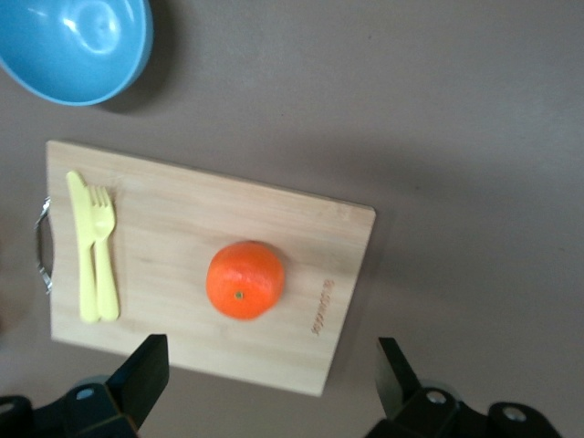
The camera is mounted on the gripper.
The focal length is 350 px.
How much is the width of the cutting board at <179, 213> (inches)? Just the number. 12.8
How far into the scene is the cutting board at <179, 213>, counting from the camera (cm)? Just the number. 35.9
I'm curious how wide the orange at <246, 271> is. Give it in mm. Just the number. 74
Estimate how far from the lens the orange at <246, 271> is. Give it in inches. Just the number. 12.6
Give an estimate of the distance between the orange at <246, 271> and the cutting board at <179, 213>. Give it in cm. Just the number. 9.9
